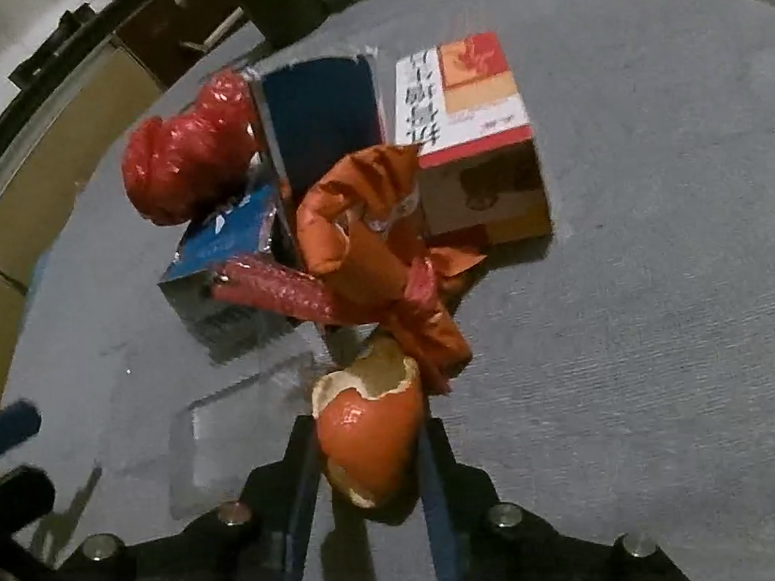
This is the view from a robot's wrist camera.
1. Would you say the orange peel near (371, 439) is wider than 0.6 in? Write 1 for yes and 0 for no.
1
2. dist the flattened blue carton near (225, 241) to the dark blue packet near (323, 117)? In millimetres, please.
Estimated: 74 mm.
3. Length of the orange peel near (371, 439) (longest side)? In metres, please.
Roughly 0.042 m at its longest.
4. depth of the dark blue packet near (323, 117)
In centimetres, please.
It's about 12.1 cm away.
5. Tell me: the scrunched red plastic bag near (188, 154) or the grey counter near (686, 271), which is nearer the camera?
The grey counter is in front.
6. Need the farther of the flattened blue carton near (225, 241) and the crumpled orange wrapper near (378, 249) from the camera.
the flattened blue carton
